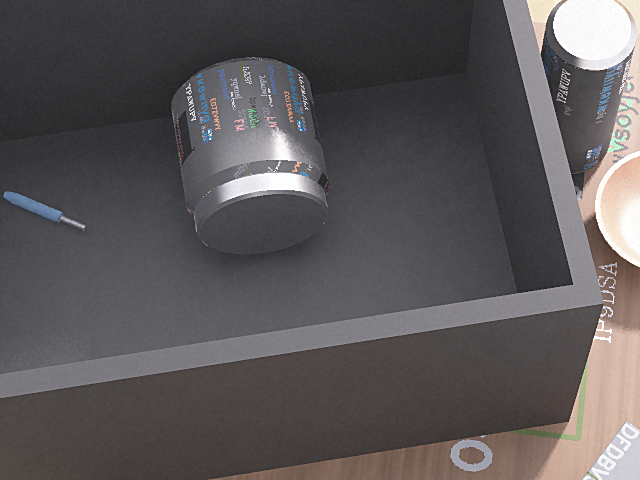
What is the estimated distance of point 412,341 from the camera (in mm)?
1018

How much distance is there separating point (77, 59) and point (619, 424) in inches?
15.45

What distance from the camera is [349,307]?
1.198 m

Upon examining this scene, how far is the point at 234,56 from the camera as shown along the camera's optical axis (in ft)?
3.963

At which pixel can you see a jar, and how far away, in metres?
(250, 155), 1.147 metres

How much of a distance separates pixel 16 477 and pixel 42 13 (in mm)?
267

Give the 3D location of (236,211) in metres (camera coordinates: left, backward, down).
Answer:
(0.049, -1.154, -0.017)

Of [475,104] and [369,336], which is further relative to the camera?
[475,104]

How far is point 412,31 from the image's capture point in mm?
1216

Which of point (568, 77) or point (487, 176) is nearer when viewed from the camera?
point (568, 77)

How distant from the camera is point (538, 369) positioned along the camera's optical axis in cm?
108.3

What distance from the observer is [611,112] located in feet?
3.880

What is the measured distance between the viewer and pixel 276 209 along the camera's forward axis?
1160mm

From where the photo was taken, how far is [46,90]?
1207 mm

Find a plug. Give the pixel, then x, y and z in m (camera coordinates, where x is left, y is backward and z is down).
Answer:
(41,209), at (0.174, -1.222, -0.019)

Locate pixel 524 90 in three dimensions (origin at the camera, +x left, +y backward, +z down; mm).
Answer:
(-112, -1075, -82)

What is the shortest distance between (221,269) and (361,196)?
0.101 m

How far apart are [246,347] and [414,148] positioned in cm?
28.5
